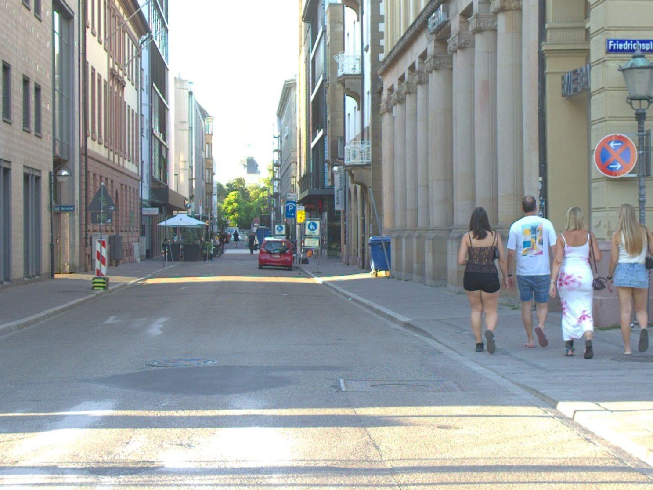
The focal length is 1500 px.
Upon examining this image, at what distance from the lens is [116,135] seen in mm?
67119

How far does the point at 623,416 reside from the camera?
37.6 feet

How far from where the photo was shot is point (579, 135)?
24775 millimetres

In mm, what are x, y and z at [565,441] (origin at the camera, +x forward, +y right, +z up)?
(10478, 1659, -1350)

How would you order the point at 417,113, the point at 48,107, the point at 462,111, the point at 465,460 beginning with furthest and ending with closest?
the point at 417,113
the point at 48,107
the point at 462,111
the point at 465,460

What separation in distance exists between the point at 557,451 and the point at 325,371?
551cm

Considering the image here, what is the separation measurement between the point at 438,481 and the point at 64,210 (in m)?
41.1

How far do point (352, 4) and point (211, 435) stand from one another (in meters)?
66.0

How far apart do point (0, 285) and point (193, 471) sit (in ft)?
94.7

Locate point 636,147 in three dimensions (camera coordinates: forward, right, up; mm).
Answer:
(20572, 4212, 1323)

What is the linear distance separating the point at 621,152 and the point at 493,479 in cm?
1247

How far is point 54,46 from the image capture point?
47.1 m

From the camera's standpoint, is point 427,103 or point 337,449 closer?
point 337,449

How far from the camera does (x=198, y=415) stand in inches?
467

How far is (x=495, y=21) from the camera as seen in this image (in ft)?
103

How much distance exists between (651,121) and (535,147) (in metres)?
7.96

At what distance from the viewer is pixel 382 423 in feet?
37.3

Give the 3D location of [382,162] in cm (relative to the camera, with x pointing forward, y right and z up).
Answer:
(5983, 222, 326)

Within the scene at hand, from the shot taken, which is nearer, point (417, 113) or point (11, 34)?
point (11, 34)

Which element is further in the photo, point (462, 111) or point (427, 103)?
point (427, 103)

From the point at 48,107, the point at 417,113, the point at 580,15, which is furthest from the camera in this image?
the point at 417,113

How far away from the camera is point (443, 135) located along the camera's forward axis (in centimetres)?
3959

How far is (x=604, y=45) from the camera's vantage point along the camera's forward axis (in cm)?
2488
